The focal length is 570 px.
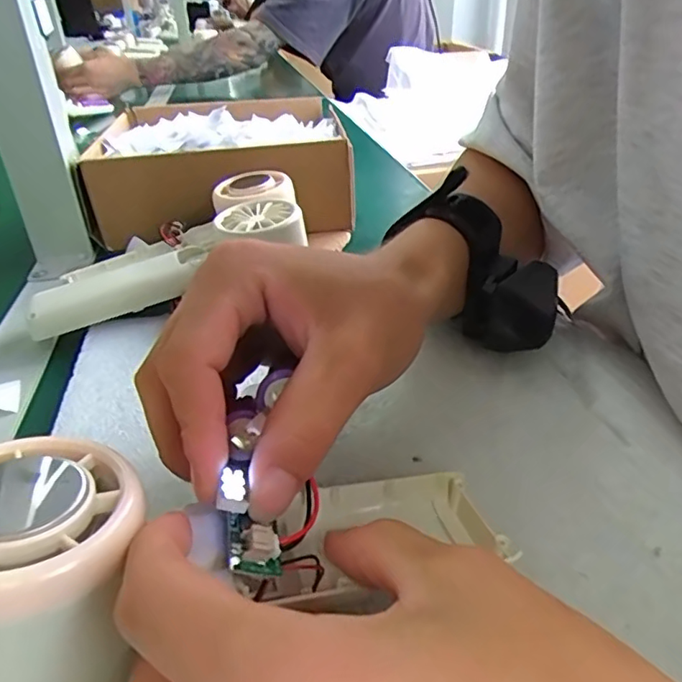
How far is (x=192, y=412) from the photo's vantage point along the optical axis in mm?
162

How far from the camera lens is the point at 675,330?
0.721ft

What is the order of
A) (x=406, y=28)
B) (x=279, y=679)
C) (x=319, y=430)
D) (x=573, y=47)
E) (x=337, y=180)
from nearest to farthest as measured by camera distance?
(x=279, y=679)
(x=319, y=430)
(x=573, y=47)
(x=337, y=180)
(x=406, y=28)

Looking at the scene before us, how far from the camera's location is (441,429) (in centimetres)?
24.3

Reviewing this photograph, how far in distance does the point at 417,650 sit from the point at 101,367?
0.237 meters

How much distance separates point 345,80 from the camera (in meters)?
1.307

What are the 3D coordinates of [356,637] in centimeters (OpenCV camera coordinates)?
(0.3, 5.2, 9.9)

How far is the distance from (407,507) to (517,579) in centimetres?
8.8

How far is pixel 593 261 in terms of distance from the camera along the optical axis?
26.7cm

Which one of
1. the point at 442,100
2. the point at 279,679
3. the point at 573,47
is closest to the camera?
the point at 279,679

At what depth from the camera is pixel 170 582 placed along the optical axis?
11.4 centimetres

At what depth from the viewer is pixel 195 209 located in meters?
0.443

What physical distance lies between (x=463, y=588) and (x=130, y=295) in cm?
25.9

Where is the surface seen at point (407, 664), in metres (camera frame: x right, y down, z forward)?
(0.011, 0.054, 0.095)

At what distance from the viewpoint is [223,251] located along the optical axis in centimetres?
17.9

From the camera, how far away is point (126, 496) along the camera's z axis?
0.143 m

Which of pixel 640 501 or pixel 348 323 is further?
pixel 640 501

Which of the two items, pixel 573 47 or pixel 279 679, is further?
pixel 573 47

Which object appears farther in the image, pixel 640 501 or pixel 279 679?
pixel 640 501

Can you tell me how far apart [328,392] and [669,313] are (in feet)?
0.473

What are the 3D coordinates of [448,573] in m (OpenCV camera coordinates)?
(0.023, 0.050, 0.121)

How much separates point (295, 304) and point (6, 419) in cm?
18.4

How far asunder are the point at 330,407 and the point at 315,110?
1.641 feet
